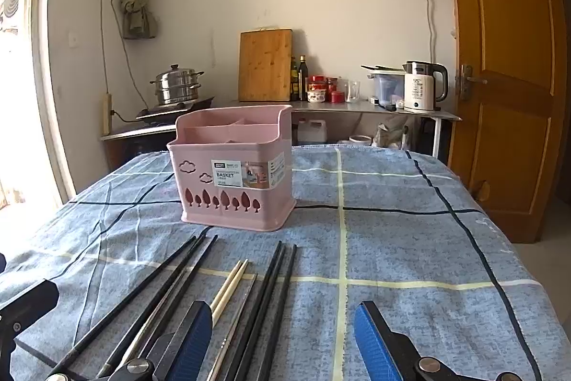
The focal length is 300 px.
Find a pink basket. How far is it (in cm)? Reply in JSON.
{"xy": [230, 157], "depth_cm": 32.1}
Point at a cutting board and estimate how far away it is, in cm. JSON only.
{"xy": [265, 51], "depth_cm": 142.4}
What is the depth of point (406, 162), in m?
0.548
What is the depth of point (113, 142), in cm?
142.8
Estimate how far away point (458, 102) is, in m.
1.118
